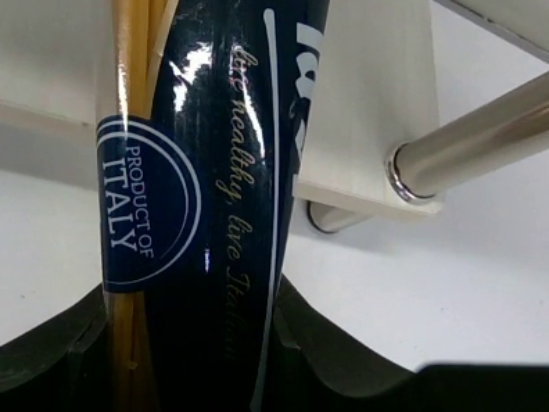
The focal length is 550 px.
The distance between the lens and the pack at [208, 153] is 99mm.
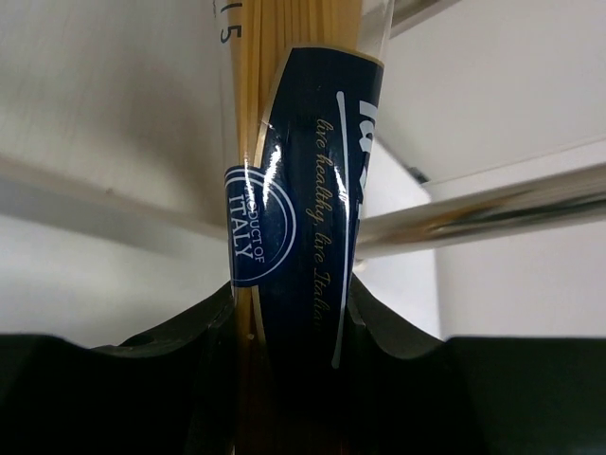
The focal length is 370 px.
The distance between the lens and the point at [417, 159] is 542mm.
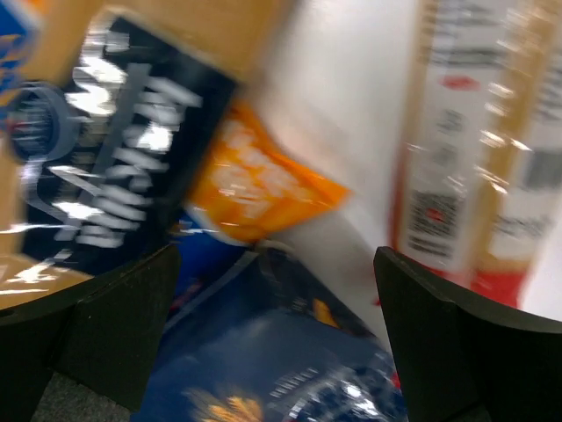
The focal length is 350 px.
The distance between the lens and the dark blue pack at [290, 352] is 184mm.
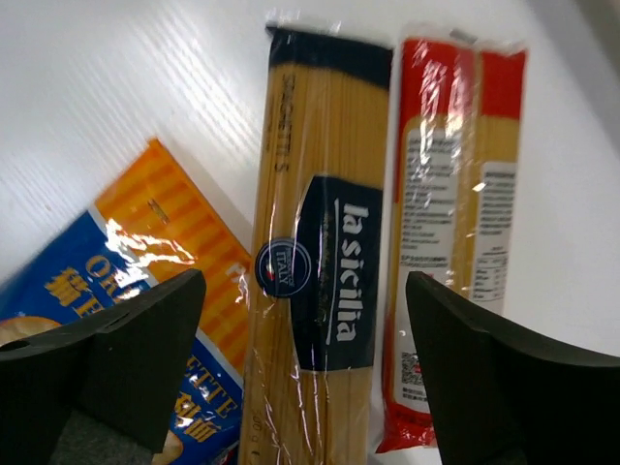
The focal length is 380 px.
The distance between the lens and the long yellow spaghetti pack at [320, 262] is 199mm.
